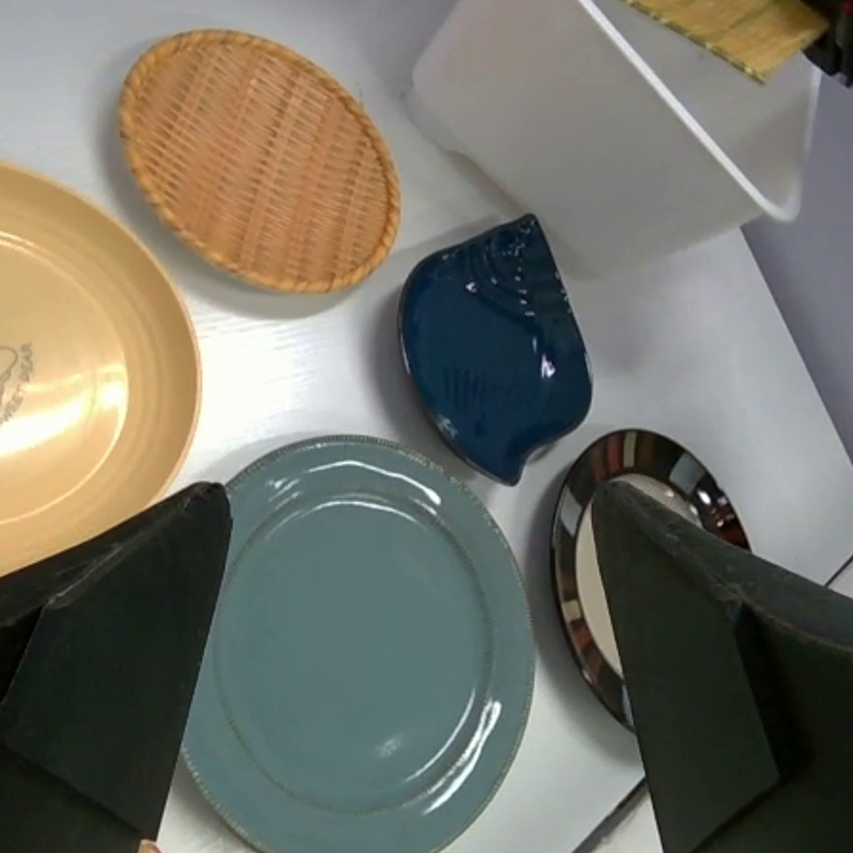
<question>If you kept only the pixel columns with index below width / 2, would the part of the yellow plate at column 8, row 348 still be visible? Return JSON.</question>
<answer>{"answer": "yes"}</answer>
<question>After spinning the image half a turn, is the yellow plate at column 8, row 348 on the right-hand side? Return JSON.</question>
<answer>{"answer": "yes"}</answer>
